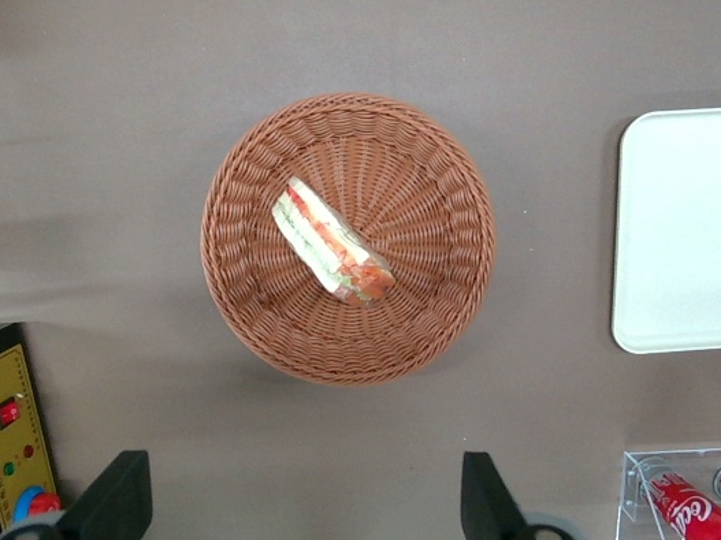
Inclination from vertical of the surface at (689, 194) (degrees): 89
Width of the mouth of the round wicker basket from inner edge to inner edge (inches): 11
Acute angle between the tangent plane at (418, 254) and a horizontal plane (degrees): 1
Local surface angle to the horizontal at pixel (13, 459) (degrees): 89
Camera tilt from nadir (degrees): 10
